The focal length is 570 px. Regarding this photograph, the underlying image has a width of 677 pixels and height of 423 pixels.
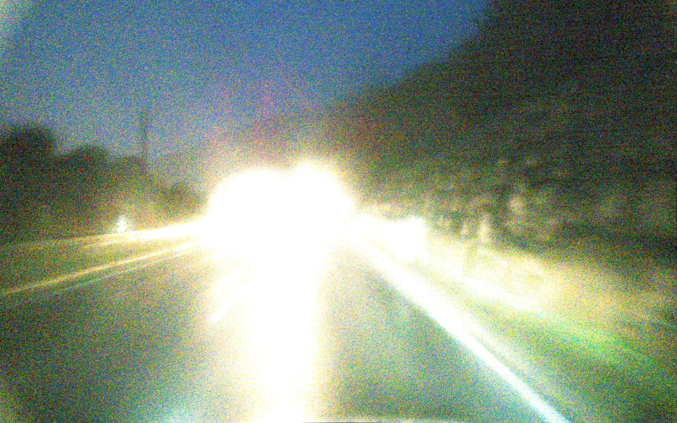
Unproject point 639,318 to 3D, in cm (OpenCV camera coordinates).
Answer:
(289, 103, 558)

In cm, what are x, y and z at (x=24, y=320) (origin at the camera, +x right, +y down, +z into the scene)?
(-442, 149, 787)

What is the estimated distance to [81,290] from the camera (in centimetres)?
1100

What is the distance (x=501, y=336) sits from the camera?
676cm

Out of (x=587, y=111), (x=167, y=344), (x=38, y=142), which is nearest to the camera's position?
(x=167, y=344)

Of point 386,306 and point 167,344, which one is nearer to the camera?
point 167,344

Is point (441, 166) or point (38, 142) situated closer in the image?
point (38, 142)

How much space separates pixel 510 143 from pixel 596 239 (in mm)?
4383

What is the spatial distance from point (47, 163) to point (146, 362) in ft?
30.2

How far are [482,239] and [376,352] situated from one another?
225 inches

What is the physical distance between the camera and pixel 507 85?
25295 millimetres

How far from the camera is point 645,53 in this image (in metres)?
6.24

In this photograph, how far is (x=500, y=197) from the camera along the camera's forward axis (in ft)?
35.0

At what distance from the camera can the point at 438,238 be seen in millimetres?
15327

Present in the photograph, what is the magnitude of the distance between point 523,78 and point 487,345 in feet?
58.7

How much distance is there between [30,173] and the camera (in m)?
12.4

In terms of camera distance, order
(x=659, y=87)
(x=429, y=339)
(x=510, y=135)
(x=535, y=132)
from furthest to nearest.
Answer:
1. (x=510, y=135)
2. (x=535, y=132)
3. (x=429, y=339)
4. (x=659, y=87)

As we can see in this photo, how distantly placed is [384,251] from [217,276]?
847 centimetres

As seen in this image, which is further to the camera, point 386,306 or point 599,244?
point 386,306

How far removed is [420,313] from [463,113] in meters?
20.1

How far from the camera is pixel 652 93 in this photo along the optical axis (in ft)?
19.4

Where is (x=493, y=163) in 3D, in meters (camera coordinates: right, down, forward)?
(2.95, -0.85, 11.21)

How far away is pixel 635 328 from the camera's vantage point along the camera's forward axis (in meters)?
5.51
